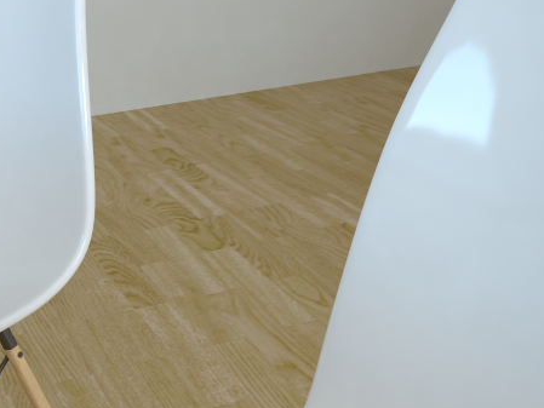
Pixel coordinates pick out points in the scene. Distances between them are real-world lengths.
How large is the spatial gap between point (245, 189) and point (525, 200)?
7.68ft

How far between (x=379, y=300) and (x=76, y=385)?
132 centimetres

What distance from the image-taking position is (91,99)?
12.6 ft

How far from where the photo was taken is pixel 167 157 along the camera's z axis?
3.30m

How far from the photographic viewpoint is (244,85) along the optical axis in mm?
4072

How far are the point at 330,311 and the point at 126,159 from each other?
129 cm

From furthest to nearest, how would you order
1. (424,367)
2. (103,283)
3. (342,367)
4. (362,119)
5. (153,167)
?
(362,119), (153,167), (103,283), (342,367), (424,367)

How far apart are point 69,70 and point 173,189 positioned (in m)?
1.82

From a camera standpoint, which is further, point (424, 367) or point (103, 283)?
point (103, 283)

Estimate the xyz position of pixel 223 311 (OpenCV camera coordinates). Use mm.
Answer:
(-100, 218, 2233)

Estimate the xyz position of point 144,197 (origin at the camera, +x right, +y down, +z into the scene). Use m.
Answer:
(-0.35, -0.02, 2.95)

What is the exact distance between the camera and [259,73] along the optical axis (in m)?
4.09

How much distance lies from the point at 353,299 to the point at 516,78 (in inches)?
8.1

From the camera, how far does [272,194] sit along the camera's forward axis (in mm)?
2920

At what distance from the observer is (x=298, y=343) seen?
82.0 inches

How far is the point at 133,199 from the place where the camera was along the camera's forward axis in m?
2.94

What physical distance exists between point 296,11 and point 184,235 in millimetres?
1660

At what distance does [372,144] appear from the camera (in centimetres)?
332

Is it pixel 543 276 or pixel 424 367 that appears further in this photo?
pixel 424 367

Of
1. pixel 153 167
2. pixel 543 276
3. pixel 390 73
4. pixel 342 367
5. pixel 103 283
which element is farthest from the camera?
pixel 390 73

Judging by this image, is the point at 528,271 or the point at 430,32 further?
the point at 430,32

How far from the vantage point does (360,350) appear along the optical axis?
76 cm

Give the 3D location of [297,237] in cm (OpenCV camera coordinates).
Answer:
(6, 8, 260)
